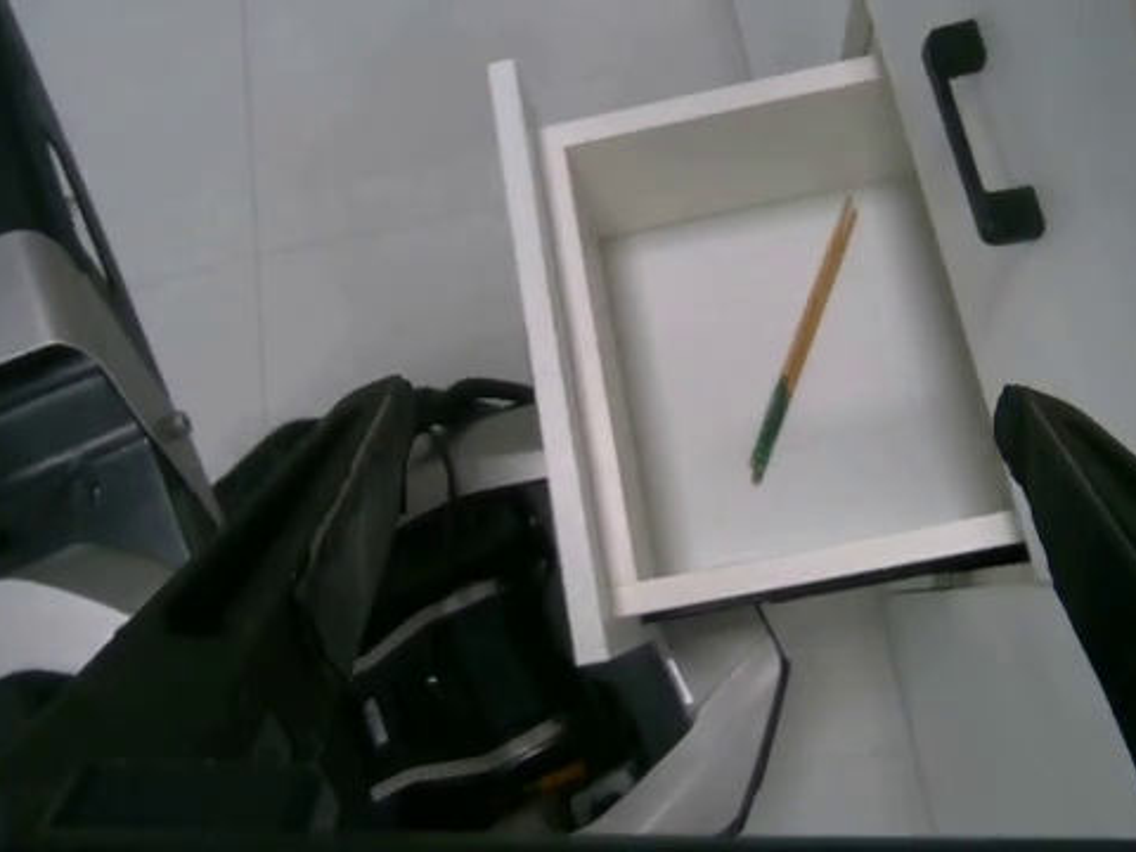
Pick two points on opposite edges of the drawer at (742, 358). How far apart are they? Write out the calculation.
True span ≈ 31.8 cm
Edges: (680, 101), (798, 589)
Span in the image = √((798 − 680)² + (589 − 101)²) = 502 px
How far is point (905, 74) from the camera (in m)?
0.408
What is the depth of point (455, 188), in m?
1.084
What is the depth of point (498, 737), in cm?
76.4
